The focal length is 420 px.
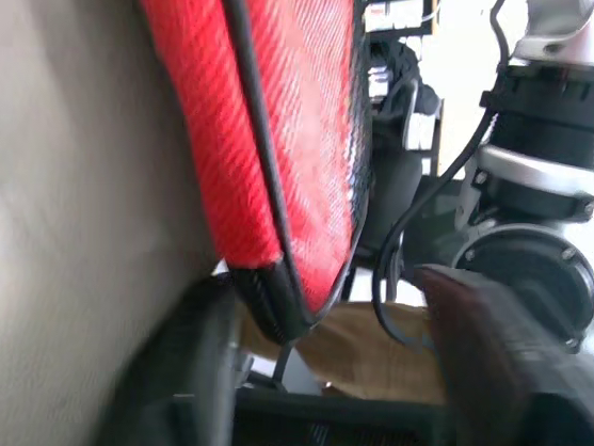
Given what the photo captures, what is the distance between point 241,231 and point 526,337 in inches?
1.94

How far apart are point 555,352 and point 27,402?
0.269 ft

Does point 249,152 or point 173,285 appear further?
point 173,285

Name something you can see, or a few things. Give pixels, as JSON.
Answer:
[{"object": "case", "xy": [298, 128]}]

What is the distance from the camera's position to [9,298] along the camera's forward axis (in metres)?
0.060

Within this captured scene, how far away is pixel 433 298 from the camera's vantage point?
0.312ft

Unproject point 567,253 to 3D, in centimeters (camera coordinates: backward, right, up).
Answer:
(-18.8, 12.0, -1.4)

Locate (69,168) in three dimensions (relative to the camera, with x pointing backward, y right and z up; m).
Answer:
(-0.067, -0.037, 0.009)

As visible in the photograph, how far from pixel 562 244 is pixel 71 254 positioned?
199 millimetres

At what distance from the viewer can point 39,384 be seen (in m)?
0.063

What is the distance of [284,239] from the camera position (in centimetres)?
6.9

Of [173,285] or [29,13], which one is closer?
[29,13]

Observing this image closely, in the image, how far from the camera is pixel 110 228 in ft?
0.238

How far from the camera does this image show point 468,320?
7.7 cm

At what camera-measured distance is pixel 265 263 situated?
0.069 meters

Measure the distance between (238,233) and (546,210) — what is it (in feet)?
0.610

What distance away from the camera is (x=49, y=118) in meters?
0.065
